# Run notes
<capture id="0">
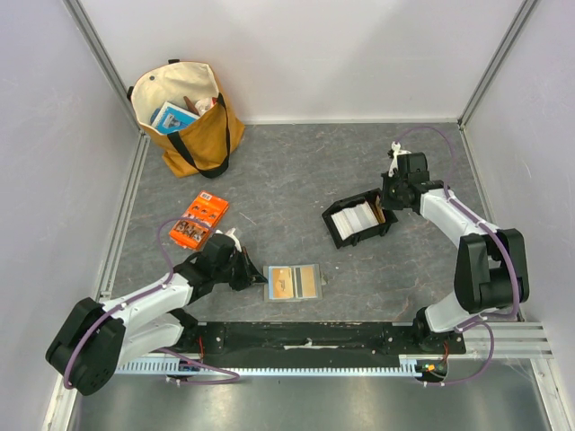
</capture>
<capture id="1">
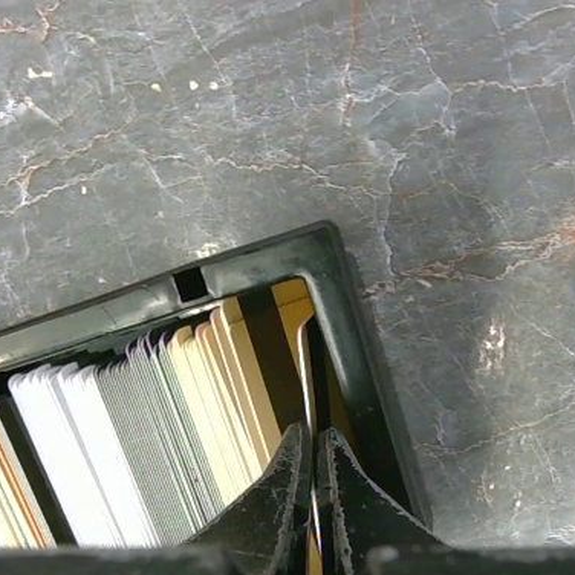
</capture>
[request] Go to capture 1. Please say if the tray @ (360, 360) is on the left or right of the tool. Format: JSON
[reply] {"result": "right"}
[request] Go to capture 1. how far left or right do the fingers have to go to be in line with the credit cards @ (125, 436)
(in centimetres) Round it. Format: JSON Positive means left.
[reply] {"left_cm": 6}
